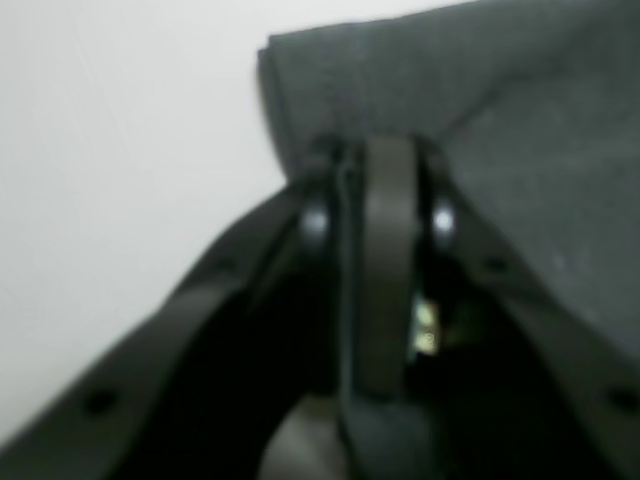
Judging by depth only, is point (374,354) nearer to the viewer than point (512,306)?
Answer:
no
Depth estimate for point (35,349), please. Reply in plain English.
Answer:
It's roughly 15.2 cm from the lens.
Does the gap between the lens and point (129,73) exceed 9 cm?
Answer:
yes
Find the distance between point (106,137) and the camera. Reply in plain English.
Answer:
Around 13.9 cm.
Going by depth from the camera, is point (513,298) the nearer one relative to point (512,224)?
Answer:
yes
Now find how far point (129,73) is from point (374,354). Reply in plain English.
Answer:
Somewhere around 8.2 cm.
